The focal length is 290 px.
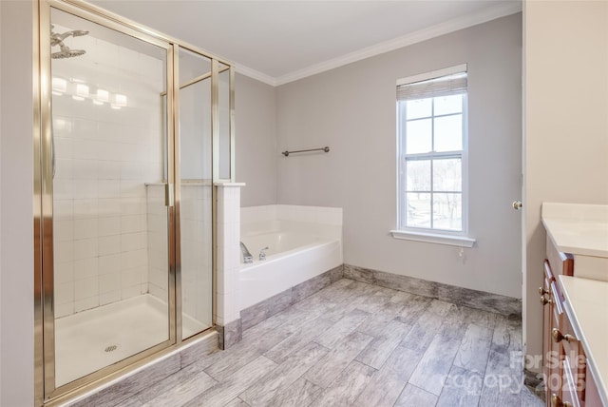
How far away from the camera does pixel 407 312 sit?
94.3 inches

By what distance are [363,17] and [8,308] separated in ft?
9.35

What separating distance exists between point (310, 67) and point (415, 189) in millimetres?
1871

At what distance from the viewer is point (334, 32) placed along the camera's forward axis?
2.63 metres

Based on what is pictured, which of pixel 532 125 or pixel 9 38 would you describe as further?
pixel 532 125

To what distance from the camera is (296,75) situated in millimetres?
3535

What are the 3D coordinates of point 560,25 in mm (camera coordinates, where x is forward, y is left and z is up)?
(1412, -1263, 878)

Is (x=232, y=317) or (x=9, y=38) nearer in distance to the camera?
(x=9, y=38)

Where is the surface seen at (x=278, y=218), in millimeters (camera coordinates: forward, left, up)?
(3793, 333, -195)

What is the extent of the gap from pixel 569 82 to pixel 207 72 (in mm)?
2053

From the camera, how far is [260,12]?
2.31m

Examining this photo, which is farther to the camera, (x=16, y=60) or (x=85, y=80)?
(x=85, y=80)

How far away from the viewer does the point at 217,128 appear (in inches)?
76.6

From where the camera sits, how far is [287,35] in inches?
105

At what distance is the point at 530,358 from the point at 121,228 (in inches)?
119

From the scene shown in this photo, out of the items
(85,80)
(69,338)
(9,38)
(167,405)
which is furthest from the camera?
(85,80)

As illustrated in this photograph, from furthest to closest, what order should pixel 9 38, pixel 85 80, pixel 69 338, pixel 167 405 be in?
pixel 85 80
pixel 69 338
pixel 167 405
pixel 9 38

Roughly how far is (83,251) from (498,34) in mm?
3718

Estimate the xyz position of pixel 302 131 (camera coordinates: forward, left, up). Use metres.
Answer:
(3.54, 0.02, 0.89)

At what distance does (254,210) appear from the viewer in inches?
139

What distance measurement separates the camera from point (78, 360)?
1.50 meters

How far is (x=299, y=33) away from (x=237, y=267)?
2150mm

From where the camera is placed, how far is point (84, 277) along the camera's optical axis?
2.24 meters
